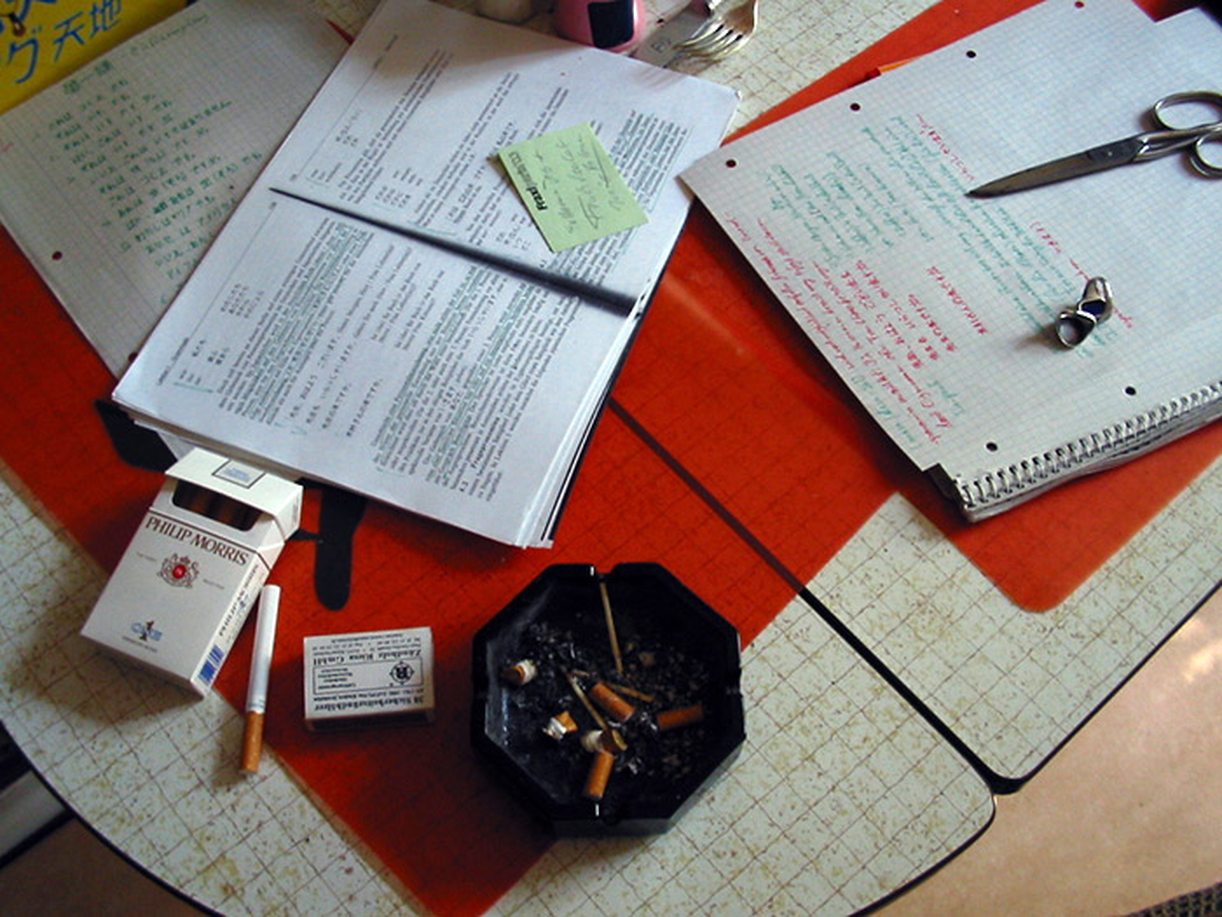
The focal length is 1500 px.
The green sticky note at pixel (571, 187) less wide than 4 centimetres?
no
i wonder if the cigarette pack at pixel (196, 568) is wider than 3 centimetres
yes
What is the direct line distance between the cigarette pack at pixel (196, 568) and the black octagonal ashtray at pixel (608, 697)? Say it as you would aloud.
nineteen centimetres
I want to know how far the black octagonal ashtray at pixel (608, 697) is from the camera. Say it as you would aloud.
sixty-two centimetres
